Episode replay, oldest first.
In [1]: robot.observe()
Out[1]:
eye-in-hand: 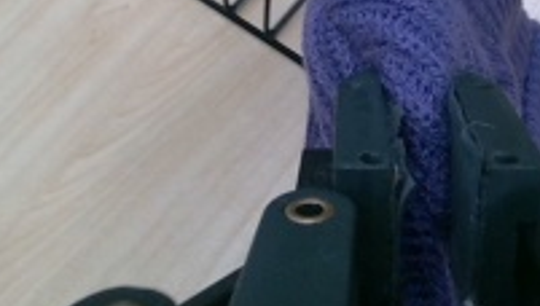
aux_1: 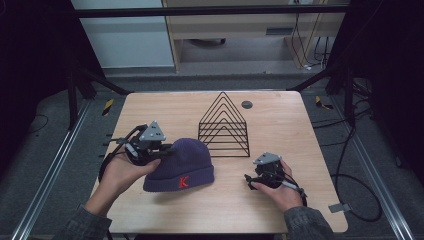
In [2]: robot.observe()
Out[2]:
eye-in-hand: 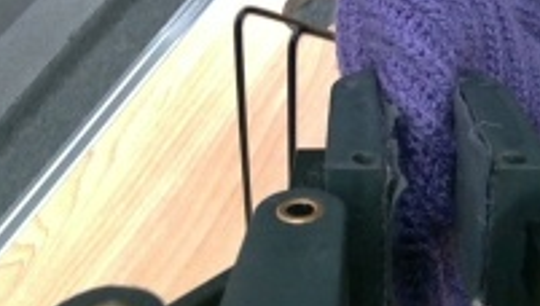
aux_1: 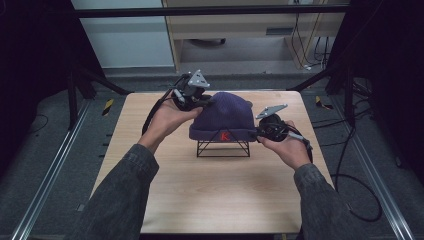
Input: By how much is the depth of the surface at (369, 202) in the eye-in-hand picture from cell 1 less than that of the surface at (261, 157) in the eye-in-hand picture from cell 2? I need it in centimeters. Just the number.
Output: 31.7
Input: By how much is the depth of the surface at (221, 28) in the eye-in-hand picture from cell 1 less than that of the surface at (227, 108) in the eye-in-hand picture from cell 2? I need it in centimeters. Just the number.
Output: 8.0
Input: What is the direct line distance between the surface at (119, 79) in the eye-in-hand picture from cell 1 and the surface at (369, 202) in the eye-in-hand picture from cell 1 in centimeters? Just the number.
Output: 29.3
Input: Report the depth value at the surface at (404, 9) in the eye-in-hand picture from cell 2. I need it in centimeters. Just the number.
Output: 10.6
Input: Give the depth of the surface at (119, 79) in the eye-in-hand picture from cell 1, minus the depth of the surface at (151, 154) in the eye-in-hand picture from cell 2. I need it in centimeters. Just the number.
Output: -7.9
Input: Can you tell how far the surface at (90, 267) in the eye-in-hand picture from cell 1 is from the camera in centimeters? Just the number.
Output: 31.7
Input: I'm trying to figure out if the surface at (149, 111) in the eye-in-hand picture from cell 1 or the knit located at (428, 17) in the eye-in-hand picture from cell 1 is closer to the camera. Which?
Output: knit located at (428, 17) in the eye-in-hand picture from cell 1
